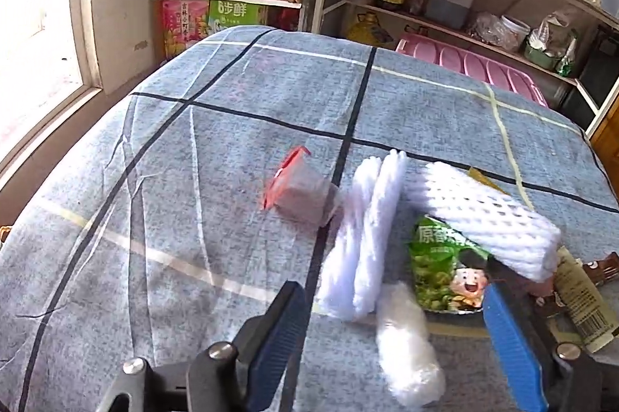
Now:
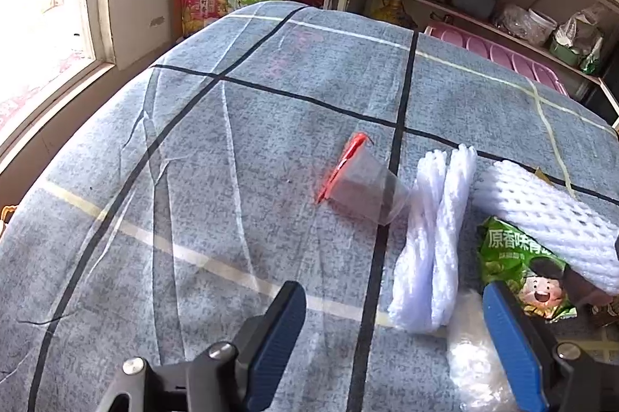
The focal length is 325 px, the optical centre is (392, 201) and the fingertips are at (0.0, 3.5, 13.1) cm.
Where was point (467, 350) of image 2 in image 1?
[392, 336]
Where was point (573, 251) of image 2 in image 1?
[492, 241]
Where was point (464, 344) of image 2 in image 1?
[389, 330]
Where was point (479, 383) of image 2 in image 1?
[404, 366]
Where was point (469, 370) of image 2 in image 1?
[394, 354]
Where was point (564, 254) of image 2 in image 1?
[485, 244]
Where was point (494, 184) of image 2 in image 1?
[424, 184]
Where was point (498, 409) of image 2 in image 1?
[420, 390]
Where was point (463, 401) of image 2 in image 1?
[389, 382]
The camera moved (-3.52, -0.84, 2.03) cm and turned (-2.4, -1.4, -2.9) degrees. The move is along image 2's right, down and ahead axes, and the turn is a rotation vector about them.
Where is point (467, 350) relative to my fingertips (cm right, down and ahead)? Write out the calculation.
Same point in image 1: (392, 336)
Lens distortion: too large to triangulate
Estimated depth: about 13.7 cm
Right of the camera: about 3.5 cm
Down from the camera: about 7.0 cm
Offset = (right, down, depth) - fingertips = (3.5, 7.0, 13.7) - (0.0, 3.5, 13.1) = (3.5, 3.5, 0.6) cm
Between the fingers? no
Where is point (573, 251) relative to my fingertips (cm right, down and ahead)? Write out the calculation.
Same point in image 1: (492, 241)
Lens distortion: too large to triangulate
Estimated depth: about 14.1 cm
Right of the camera: about 8.9 cm
Down from the camera: about 2.5 cm
Offset = (right, down, depth) - fingertips = (8.9, 2.5, 14.1) - (0.0, 3.5, 13.1) = (8.9, -1.0, 1.0) cm
Between the fingers? no
